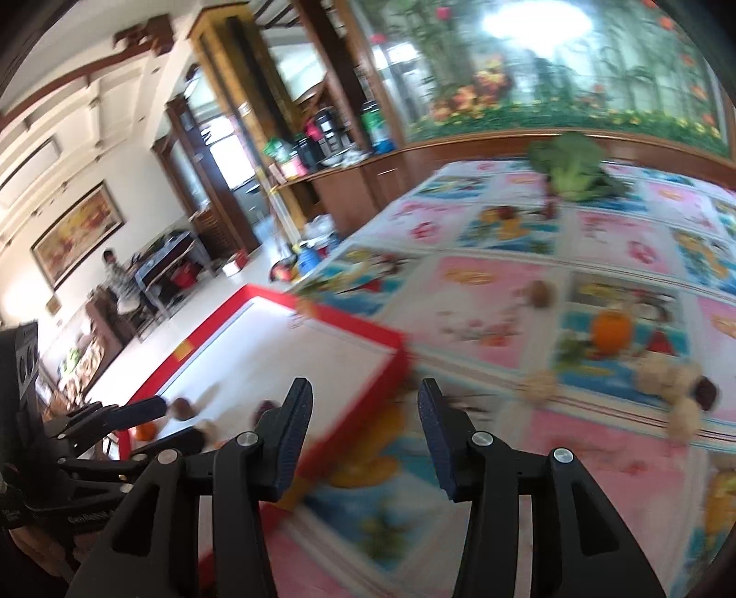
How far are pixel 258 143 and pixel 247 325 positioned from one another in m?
1.989

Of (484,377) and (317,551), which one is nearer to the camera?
(317,551)

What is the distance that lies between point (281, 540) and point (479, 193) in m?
0.510

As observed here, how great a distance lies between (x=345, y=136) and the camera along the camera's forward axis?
1.534 meters

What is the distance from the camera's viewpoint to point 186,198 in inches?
144.30

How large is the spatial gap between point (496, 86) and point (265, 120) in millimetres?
1581

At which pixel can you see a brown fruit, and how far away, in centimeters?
(540,295), 19.4 centimeters

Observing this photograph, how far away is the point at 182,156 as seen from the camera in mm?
3125

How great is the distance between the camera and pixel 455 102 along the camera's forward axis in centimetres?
99.8

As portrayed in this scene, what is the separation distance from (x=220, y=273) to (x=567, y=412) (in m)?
3.837

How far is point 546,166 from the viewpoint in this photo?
0.310 metres

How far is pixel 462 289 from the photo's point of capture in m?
0.256

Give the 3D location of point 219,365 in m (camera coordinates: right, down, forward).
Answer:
(-0.160, 0.061, 0.281)

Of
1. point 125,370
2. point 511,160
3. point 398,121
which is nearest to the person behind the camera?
point 511,160

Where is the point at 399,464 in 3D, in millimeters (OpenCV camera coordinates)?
(21, 92, 152)

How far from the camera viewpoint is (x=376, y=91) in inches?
44.08

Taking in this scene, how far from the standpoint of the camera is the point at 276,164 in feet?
5.766

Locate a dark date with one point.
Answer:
[705, 391]

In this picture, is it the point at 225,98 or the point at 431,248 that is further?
the point at 225,98
